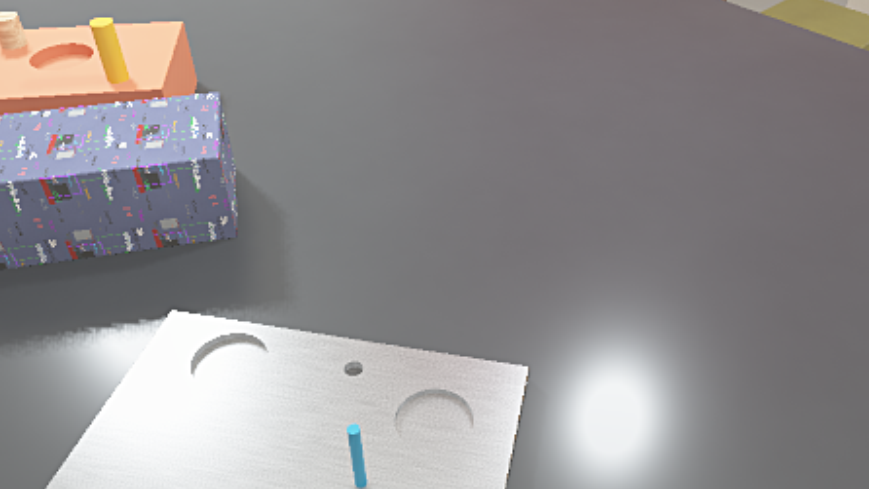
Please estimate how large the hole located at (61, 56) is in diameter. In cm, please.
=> 5
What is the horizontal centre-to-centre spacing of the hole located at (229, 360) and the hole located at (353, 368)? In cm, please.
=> 7
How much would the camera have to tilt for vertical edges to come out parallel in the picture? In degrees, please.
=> 39
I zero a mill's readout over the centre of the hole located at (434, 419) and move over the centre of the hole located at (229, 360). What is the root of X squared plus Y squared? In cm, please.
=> 12
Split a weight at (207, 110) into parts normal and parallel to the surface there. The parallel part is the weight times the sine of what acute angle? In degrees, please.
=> 2
